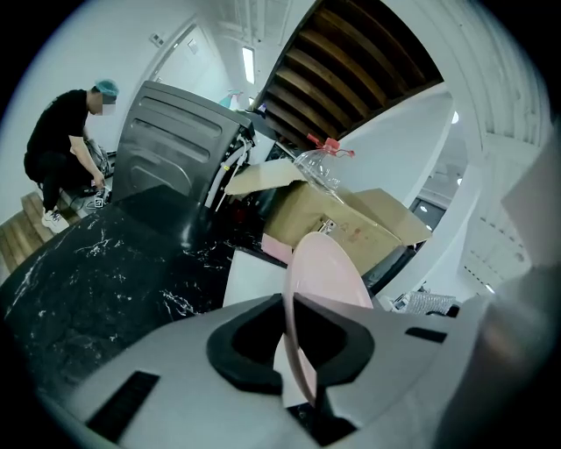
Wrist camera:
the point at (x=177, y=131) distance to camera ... 33.8cm
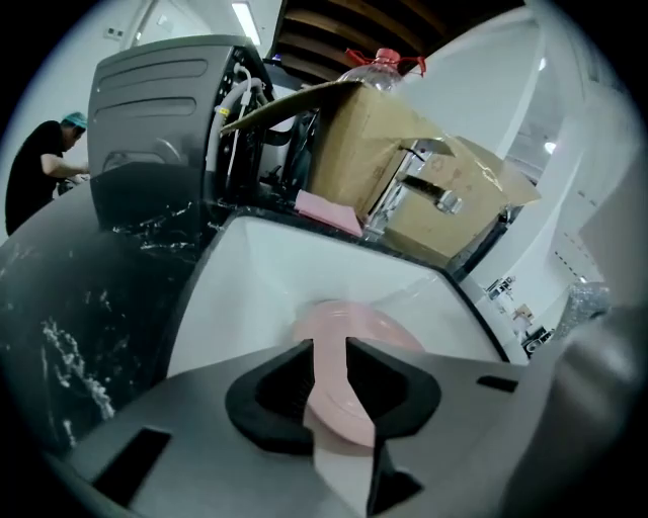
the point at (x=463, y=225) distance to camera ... 36.0cm
